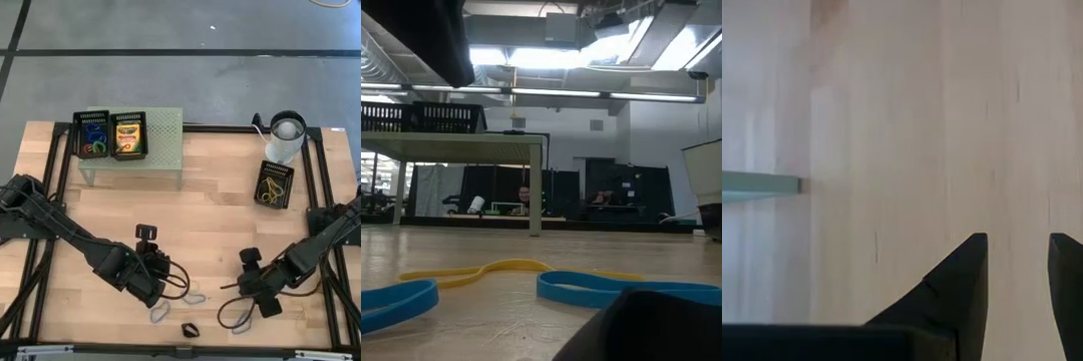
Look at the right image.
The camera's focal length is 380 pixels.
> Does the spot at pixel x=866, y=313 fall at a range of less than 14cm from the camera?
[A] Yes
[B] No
B
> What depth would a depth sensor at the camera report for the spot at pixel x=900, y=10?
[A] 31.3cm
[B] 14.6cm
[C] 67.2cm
A
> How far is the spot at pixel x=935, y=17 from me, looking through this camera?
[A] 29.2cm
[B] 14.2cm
A
